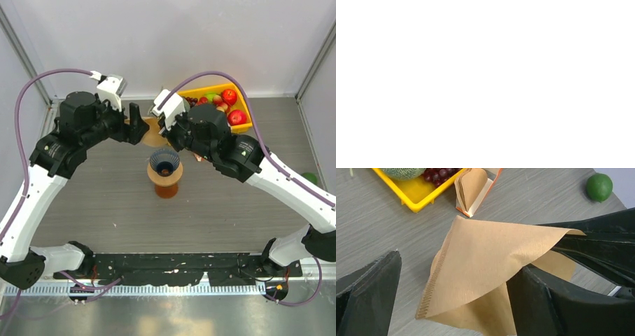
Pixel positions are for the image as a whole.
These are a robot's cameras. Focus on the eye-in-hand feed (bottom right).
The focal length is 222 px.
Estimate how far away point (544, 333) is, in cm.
8.5
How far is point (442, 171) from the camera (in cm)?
54.0
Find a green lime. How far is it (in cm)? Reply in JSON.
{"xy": [599, 187], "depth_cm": 63.1}
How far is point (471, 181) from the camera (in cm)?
52.8
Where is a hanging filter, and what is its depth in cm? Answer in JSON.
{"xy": [490, 256], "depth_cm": 13.1}
